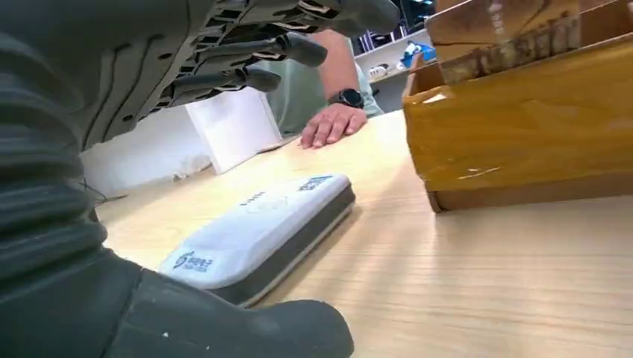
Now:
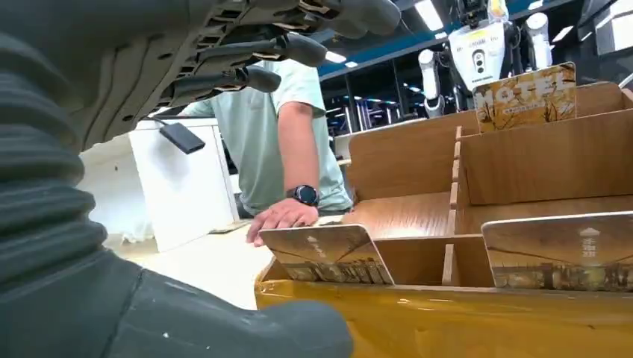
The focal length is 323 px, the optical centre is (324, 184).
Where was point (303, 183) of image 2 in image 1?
[346, 87]
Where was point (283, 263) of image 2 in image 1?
[444, 67]
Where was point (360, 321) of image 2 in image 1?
[543, 101]
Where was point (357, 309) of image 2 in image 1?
[540, 88]
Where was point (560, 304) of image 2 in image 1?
out of view
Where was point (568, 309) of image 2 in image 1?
out of view
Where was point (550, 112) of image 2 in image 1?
out of view
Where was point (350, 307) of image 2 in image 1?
[531, 89]
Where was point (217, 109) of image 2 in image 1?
hidden
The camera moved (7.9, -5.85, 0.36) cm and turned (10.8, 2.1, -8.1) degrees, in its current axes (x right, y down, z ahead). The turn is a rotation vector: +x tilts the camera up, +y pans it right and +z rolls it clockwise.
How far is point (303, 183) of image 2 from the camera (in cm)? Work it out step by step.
In image 1: (346, 87)
Lens distortion: small
Corrected for the turn = (346, 87) rotated by (-10.8, -2.1, 8.1) degrees = (342, 154)
Disparity in x = 342 - 303 = 39 px
Pixels from centre = 342 - 324 = 18 px
Depth = (focal length × move right - pixels from centre × move ahead) / disparity = (323 × 7.9 - 18 × 0.36) / 39 = (2551.7 - 6.48) / 39 = 2545.22 / 39 = 65.3 cm
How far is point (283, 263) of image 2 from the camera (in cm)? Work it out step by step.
In image 1: (444, 67)
Lens distortion: small
Corrected for the turn = (444, 67) rotated by (-10.8, -2.1, 8.1) degrees = (436, 149)
Disparity in x = 436 - 283 = 153 px
Pixels from centre = 436 - 324 = 112 px
Depth = (focal length × move right - pixels from centre × move ahead) / disparity = (323 × 7.9 - 112 × 0.36) / 153 = (2551.7 - 40.32) / 153 = 2511.38 / 153 = 16.4 cm
